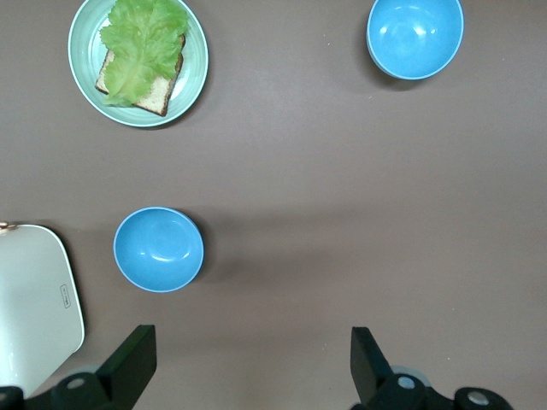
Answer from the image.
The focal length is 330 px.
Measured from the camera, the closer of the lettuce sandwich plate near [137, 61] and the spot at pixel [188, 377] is the lettuce sandwich plate near [137, 61].
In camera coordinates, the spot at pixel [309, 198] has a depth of fifty-four centimetres.
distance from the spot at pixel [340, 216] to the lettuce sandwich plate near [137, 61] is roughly thirty-eight centimetres
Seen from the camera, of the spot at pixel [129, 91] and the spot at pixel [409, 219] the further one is the spot at pixel [409, 219].
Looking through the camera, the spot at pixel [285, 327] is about fifty-eight centimetres away.
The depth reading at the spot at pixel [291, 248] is fifty-six centimetres.
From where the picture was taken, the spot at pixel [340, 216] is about fifty-five centimetres away.
